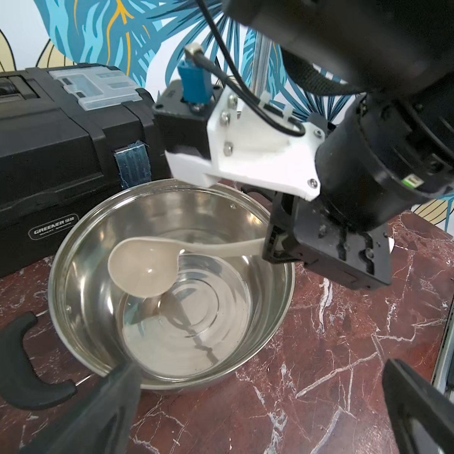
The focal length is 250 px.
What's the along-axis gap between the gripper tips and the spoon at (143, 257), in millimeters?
221 mm
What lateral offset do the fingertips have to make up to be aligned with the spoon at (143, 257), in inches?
left 6.1 in
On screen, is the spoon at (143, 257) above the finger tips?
yes
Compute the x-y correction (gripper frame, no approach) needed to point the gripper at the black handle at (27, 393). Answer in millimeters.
left 170 mm / down 98 mm
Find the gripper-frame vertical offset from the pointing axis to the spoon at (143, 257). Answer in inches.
down 3.9 in
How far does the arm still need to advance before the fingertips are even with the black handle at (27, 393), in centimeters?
5.1 cm
